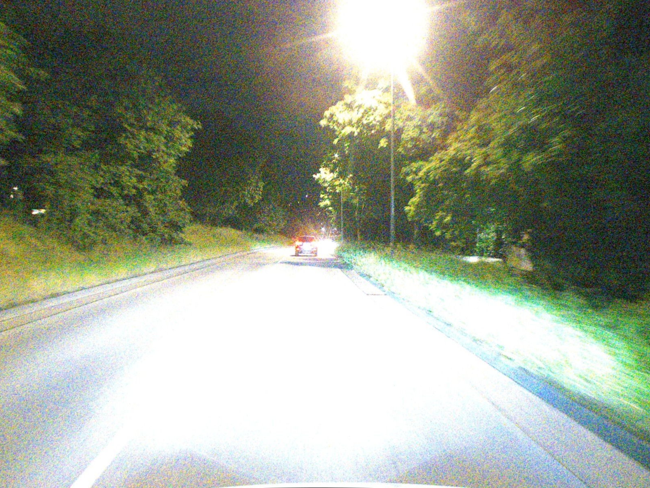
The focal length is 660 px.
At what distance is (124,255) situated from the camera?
20.3 meters

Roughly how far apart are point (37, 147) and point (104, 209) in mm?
2945

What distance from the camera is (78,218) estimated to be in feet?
70.0

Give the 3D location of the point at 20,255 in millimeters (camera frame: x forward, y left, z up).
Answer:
(16092, 7527, -287)

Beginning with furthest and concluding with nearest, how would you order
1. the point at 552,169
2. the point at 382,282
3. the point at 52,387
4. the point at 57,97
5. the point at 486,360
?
the point at 57,97 → the point at 382,282 → the point at 552,169 → the point at 486,360 → the point at 52,387

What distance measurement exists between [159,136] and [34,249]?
7541 millimetres

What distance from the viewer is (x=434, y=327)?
37.1 ft

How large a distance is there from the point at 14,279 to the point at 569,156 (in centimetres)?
1003

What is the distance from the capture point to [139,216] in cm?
2795

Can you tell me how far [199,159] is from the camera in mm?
52792

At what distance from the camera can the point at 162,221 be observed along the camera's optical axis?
28825 millimetres

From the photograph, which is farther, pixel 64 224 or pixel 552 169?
pixel 64 224

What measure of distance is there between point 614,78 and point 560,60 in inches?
48.6

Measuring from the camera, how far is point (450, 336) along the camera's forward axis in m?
10.3

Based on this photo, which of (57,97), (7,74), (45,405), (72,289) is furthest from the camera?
(57,97)

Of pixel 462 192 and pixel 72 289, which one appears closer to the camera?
pixel 462 192

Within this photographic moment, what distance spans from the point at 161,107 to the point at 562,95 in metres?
18.0

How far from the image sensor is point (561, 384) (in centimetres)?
633

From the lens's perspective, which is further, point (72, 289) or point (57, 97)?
point (57, 97)

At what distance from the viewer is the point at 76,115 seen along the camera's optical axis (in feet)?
71.3

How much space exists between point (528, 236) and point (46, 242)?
46.0ft

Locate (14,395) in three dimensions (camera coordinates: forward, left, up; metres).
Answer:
(6.05, 2.88, -1.33)

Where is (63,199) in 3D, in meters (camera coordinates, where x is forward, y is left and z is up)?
(21.52, 8.65, 1.40)
